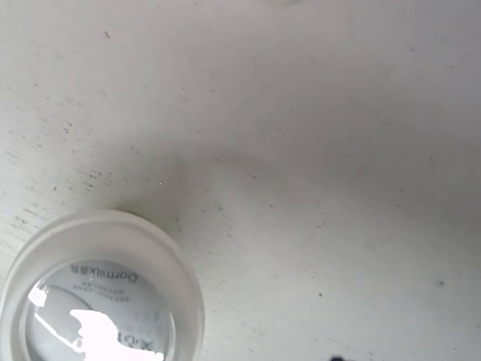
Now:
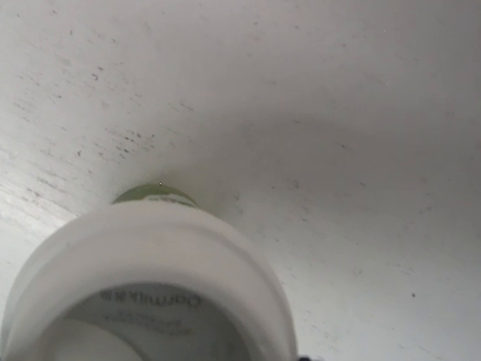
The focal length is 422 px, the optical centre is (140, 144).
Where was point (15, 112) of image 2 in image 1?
[7, 159]
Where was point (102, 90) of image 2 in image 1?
[72, 140]
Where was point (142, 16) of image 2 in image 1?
[99, 86]
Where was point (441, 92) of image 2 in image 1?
[323, 135]
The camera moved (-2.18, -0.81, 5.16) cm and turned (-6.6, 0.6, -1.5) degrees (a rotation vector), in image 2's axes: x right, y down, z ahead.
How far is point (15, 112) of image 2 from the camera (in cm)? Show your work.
In image 1: (7, 159)
Lens distortion: small
Without the rotation = (7, 159) rotated by (6.6, -0.6, 1.5) degrees = (2, 107)
Parallax in x = 2 - 15 = -13 px
Pixels from centre = 2 - 140 = -138 px
Depth = (focal length * move right - pixels from centre * move ahead) / parallax = (422 * (-2.18) - (-138) * 5.16) / (-13) = (-919.96 - (-712.08)) / (-13) = -207.88 / (-13) = 16.0 cm
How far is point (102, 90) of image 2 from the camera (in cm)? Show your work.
In image 1: (72, 140)
Lens distortion: small
Without the rotation = (72, 140) rotated by (6.6, -0.6, 1.5) degrees = (68, 89)
Parallax in x = 68 - 102 = -34 px
Pixels from centre = 68 - 140 = -72 px
Depth = (focal length * move right - pixels from centre * move ahead) / parallax = (422 * (-2.18) - (-72) * 5.16) / (-34) = (-919.96 - (-371.52)) / (-34) = -548.44 / (-34) = 16.1 cm
